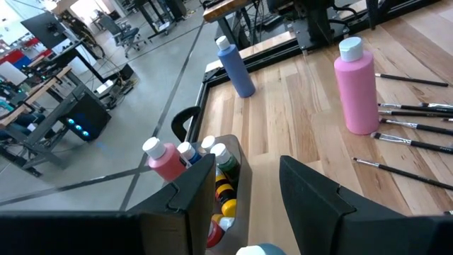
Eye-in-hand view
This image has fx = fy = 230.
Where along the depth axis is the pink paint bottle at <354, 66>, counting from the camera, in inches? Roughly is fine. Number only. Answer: 12
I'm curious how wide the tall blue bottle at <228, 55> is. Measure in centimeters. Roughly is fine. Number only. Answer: 5
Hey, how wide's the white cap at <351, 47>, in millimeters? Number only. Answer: 28
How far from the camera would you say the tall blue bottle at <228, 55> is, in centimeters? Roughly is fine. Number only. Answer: 55
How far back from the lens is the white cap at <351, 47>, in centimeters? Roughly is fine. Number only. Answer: 30
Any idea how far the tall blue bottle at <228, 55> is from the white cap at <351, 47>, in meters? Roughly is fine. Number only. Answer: 0.30
